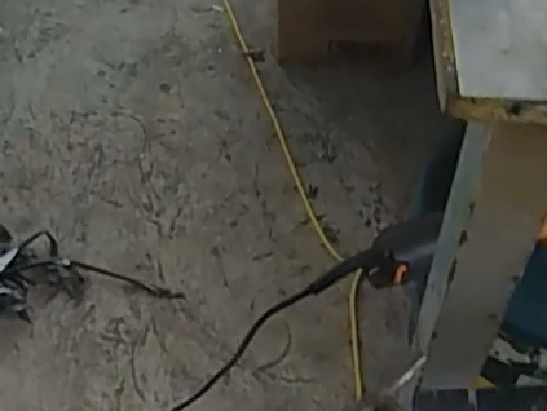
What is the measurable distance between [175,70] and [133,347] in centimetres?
53.5

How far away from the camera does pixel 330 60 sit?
1.384 metres

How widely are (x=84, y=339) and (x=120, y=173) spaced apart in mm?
289

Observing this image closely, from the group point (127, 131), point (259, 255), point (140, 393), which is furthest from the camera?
point (127, 131)

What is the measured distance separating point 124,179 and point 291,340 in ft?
1.267

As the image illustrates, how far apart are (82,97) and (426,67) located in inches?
24.23

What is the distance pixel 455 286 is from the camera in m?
0.585

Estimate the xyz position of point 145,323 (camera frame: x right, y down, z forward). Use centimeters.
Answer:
(-18.5, 16.7, 113.5)

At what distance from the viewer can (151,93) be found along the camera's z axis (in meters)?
1.375

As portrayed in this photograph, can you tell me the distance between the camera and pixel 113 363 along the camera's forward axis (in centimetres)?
110.5

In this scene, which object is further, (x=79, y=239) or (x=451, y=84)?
(x=79, y=239)

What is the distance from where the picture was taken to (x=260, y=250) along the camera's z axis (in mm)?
1203

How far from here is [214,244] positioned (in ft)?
3.948

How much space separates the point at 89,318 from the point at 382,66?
64.8 cm

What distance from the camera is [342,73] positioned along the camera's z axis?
137.0cm

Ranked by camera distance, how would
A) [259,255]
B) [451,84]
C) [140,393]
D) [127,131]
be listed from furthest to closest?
[127,131] → [259,255] → [140,393] → [451,84]

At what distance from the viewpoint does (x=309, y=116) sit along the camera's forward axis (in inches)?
53.36

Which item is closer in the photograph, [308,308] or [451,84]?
[451,84]

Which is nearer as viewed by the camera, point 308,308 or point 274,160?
point 308,308

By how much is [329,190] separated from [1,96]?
61.1cm

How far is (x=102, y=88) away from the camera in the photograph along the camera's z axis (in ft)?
4.533

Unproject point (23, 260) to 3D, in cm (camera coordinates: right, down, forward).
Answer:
(-37.8, 8.1, 117.3)

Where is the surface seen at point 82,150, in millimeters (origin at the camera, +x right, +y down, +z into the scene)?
(-329, -95, 1310)
